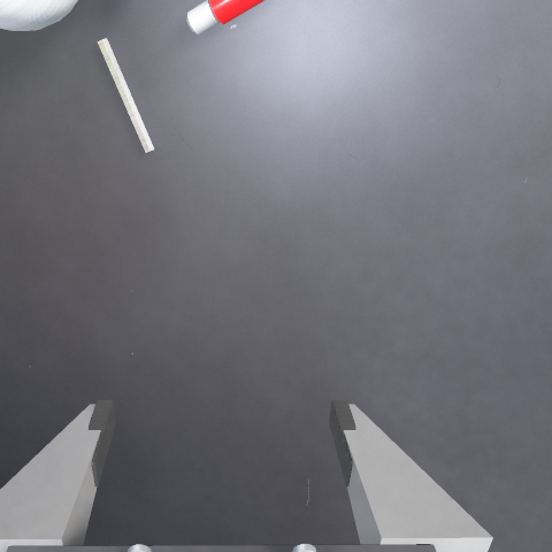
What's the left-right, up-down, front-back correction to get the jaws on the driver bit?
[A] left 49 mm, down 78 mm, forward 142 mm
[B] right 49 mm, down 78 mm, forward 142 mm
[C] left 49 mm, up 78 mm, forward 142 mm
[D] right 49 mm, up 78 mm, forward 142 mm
[C] left 49 mm, up 78 mm, forward 142 mm

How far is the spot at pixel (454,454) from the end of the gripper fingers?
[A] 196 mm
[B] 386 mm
[A] 196 mm

